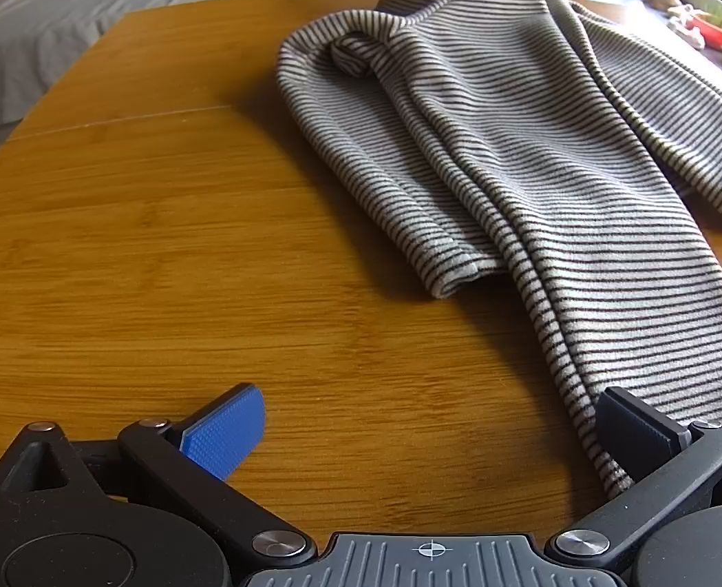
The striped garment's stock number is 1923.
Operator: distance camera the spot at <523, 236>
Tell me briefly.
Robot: About 18.0 cm from the camera.
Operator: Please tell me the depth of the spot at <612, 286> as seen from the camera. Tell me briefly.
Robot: It's about 17.4 cm away.
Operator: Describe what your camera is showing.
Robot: A striped black-and-white garment lies on a brown wooden tabletop, with my open gripper in the foreground.
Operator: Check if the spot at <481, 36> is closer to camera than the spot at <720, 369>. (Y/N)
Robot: N
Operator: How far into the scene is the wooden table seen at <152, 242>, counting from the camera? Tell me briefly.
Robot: Depth: 21.8 cm.
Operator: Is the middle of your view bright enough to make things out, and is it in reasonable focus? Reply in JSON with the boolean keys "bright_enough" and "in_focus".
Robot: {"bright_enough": true, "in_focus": true}
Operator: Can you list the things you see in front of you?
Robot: I can see a striped garment, a wooden surface, my gripper's fingers, some grey fabric in one far corner and a few small colourful things in the other.
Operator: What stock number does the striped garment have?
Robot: It's 1923.
